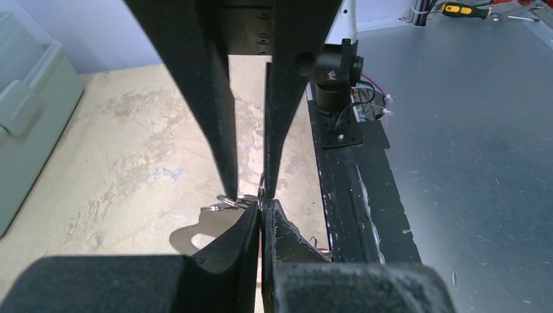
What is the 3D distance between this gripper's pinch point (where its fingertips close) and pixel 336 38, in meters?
0.332

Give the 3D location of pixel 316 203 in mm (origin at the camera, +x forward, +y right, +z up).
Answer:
(429, 55, -68)

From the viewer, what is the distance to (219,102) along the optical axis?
0.353ft

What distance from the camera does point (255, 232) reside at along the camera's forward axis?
10.2 centimetres

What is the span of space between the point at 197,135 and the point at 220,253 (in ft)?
1.618

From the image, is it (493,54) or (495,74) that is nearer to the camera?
(495,74)

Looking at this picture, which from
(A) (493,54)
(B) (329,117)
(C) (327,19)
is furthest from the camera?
(A) (493,54)

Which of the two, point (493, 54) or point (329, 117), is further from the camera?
point (493, 54)

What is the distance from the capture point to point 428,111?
50.6 centimetres

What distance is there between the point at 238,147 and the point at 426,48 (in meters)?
0.472

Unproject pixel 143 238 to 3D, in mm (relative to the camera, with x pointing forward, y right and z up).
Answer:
(426, -211, -121)

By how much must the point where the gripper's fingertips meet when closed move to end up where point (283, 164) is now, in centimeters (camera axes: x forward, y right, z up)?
(33.3, 1.2, 1.5)

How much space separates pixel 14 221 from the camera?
0.470m

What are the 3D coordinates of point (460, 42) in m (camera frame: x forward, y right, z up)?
(0.618, 0.400, 0.261)

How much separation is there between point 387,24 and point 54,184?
2.628ft

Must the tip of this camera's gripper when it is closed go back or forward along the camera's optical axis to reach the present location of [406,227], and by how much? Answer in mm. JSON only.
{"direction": "forward", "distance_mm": 237}

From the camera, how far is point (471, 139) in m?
0.459

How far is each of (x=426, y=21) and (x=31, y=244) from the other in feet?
3.026

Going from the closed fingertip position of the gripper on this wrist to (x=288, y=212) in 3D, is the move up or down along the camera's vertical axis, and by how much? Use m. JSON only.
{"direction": "down", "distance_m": 0.057}

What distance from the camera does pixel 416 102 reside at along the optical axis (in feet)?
1.712

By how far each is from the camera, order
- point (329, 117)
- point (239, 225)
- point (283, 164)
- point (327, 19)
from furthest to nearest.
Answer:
point (329, 117) > point (283, 164) > point (239, 225) > point (327, 19)

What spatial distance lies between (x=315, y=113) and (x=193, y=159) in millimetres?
242

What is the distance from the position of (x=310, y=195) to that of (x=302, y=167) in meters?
0.055

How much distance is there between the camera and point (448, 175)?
1.396 ft

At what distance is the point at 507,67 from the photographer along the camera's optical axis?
0.552 m

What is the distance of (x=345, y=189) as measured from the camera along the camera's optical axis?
43.5 cm

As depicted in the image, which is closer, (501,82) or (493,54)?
(501,82)
